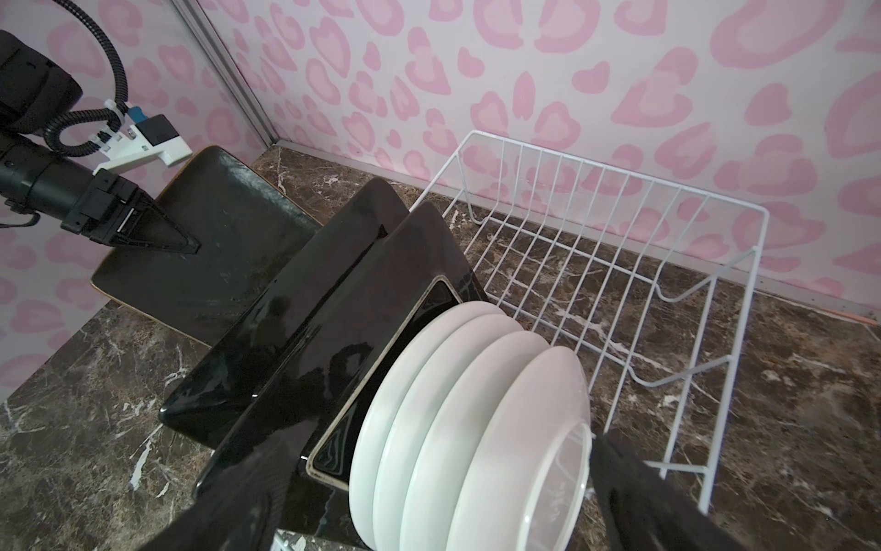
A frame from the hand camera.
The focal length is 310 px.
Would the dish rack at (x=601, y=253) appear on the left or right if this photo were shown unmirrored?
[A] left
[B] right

[B]

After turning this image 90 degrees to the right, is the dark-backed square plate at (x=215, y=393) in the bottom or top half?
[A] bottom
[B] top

[B]

